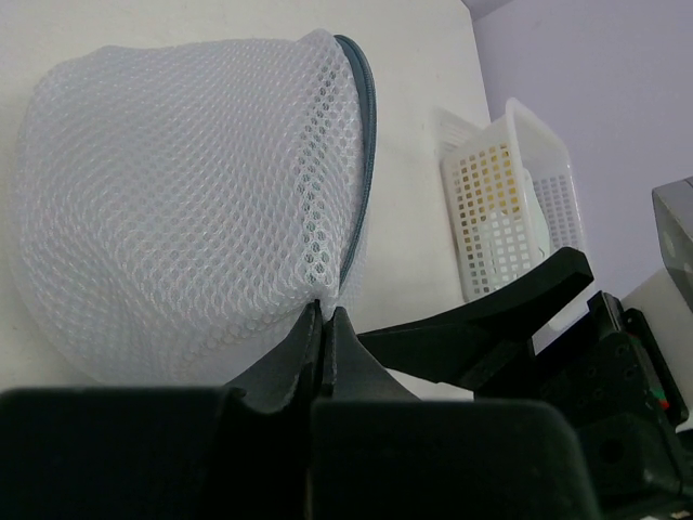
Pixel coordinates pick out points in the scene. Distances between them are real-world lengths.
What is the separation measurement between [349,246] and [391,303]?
25.3 cm

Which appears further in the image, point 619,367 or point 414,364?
point 414,364

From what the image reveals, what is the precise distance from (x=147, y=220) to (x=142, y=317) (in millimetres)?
35

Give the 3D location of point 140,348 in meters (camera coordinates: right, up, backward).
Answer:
(-0.075, -0.031, -0.154)

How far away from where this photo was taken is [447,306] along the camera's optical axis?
49.1 centimetres

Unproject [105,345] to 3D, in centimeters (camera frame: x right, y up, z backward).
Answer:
(-8.9, -3.0, -15.6)

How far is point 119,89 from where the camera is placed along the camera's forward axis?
0.168 m

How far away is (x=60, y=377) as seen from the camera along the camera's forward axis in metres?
0.182

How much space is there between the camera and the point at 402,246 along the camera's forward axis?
1.420 ft

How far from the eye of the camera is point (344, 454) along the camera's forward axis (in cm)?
3.1

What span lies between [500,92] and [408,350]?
729 mm

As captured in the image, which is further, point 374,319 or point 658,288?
point 374,319

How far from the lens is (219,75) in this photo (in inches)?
6.94

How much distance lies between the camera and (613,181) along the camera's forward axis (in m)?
0.687

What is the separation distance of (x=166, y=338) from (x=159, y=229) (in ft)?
0.127

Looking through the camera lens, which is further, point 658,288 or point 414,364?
point 414,364

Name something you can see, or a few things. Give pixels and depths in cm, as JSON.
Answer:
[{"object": "laundry bag", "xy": [183, 207], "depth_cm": 15.4}]

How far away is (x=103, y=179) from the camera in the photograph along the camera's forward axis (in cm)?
15.4
